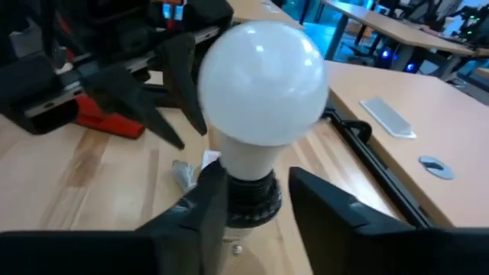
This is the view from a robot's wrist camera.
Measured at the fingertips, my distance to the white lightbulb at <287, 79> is 4.3 cm.
